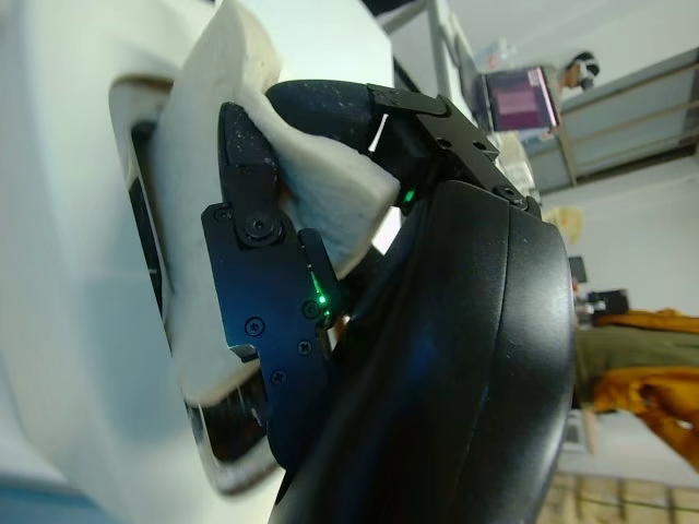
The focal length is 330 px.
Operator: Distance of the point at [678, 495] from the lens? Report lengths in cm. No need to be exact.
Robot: Depth: 207 centimetres.
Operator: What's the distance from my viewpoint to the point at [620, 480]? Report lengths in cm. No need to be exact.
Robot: Approximately 234 centimetres.
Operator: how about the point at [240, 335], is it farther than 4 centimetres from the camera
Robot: Yes
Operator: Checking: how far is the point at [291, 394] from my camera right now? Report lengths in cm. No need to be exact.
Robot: Close to 7 centimetres.
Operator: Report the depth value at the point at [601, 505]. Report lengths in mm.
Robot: Looks like 2210 millimetres.
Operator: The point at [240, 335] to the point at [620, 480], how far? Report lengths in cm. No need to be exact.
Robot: Looks like 352 centimetres.
